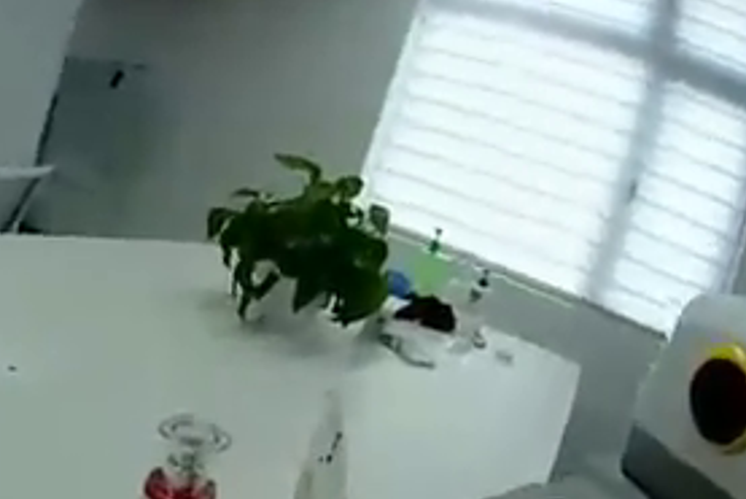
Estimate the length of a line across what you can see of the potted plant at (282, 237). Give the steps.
Actual span ≈ 37.3 cm
Edge pixels: (207, 232), (387, 244)
Apparent span = √((387 − 207)² + (244 − 232)²) = 180 px
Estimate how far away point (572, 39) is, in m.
2.214
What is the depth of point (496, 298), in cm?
242.4
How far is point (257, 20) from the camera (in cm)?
293.6
